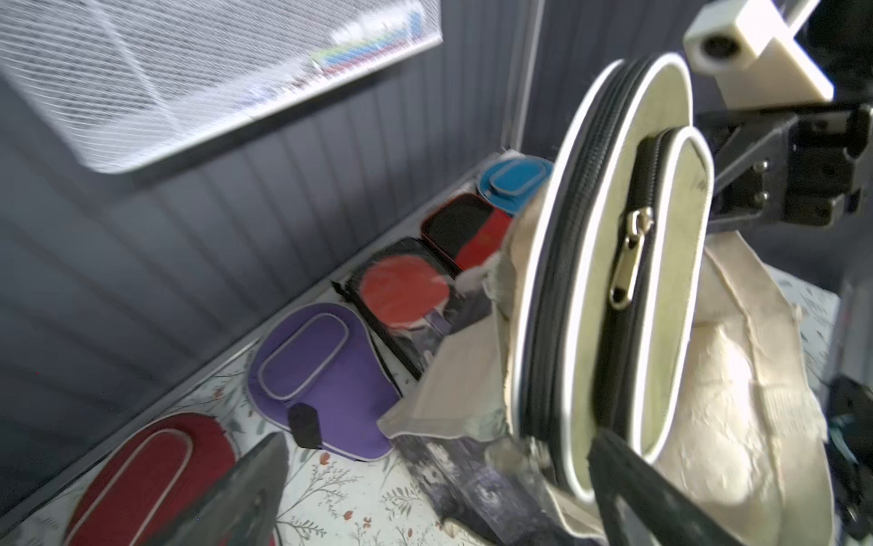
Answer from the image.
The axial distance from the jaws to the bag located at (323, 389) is 28.5 centimeters.
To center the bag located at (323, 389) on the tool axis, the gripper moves 17.6 centimeters left and 28.0 centimeters down.
